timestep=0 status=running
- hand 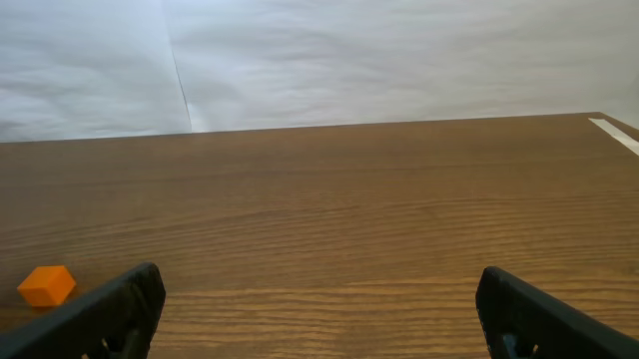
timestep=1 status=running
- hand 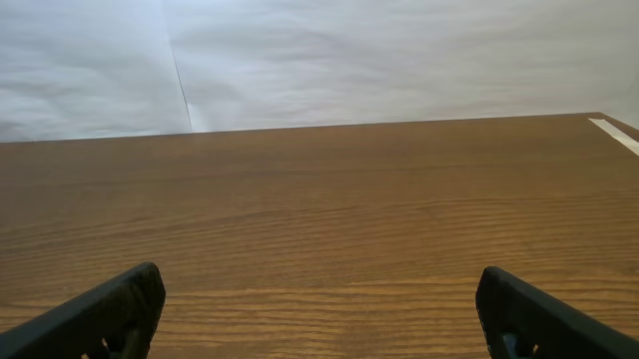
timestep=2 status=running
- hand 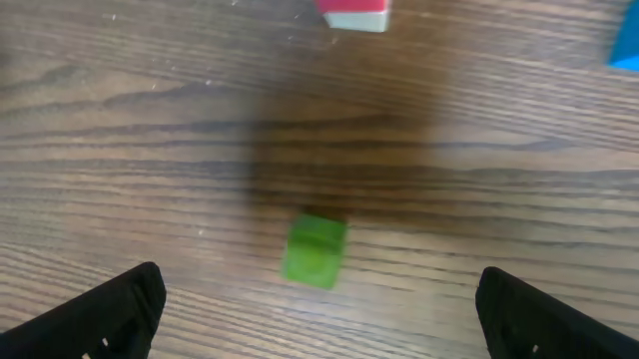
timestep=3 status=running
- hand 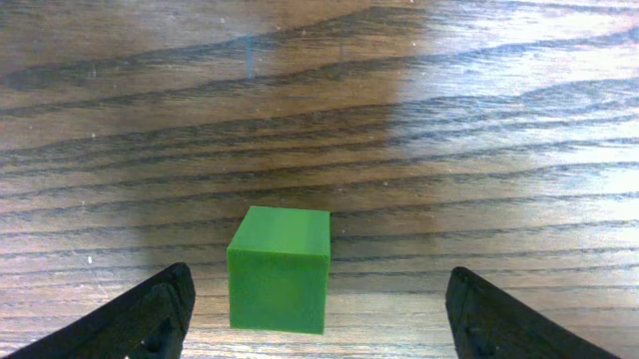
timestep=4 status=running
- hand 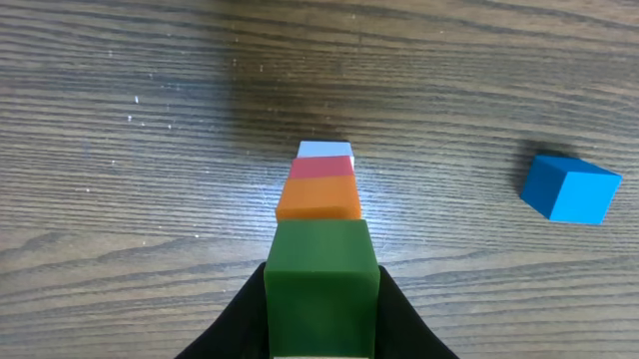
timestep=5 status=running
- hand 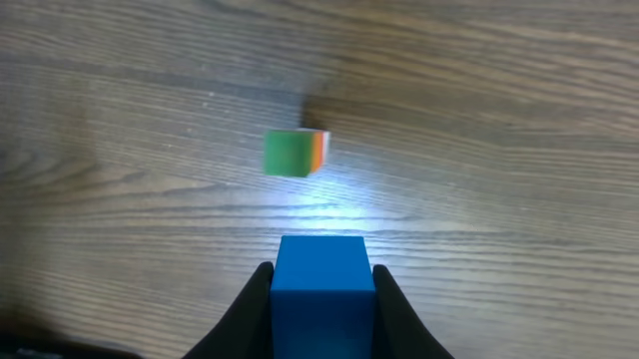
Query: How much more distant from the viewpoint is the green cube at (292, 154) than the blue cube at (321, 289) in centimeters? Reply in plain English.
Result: 10.6 cm farther.
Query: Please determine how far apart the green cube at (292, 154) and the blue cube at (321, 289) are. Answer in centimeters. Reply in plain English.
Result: 11.5 cm or so.
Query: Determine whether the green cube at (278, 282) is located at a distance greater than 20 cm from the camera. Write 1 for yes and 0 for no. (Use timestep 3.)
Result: 0
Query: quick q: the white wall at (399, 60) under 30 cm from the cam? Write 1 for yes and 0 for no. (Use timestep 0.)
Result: 0
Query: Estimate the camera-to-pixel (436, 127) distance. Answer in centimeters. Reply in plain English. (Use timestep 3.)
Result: Maybe 9.5 cm.
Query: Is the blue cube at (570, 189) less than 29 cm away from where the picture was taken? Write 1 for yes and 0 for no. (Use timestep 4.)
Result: 1
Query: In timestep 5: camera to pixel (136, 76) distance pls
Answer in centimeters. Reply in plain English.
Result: Depth: 29.2 cm.
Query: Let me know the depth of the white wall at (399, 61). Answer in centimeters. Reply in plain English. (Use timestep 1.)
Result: Close to 58.2 cm.
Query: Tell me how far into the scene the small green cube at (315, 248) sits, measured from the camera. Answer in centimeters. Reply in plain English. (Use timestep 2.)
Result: Roughly 15.1 cm from the viewpoint.
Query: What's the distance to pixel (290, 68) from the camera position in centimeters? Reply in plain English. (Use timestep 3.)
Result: 9.1 cm from the camera.
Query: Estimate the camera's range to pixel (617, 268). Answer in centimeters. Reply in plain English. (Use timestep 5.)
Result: About 28.1 cm from the camera.
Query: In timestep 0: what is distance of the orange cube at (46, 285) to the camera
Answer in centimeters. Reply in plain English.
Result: Maybe 29.8 cm.
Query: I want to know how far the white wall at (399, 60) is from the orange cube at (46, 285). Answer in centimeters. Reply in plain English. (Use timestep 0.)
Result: About 57.9 cm apart.
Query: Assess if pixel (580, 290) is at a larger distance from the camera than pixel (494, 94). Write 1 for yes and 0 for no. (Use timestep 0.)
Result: 0
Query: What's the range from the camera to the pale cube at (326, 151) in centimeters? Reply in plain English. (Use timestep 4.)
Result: 15.5 cm.
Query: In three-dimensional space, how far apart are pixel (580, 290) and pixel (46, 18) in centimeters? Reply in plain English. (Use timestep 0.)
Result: Looks like 80.4 cm.
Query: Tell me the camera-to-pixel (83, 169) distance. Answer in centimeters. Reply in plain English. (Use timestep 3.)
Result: I'd say 10.2 cm.
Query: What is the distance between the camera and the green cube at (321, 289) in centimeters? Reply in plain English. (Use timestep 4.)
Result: Its depth is about 7.4 cm.
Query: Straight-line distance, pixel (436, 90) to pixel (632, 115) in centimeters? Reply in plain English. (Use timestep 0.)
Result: The distance is about 41.8 cm.
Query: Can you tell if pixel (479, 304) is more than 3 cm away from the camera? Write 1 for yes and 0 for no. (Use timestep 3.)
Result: 1
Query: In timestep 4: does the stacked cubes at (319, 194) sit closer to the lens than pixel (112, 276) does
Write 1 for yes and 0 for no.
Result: 1
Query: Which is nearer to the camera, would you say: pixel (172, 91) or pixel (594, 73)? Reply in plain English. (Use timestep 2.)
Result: Pixel (594, 73), I think.
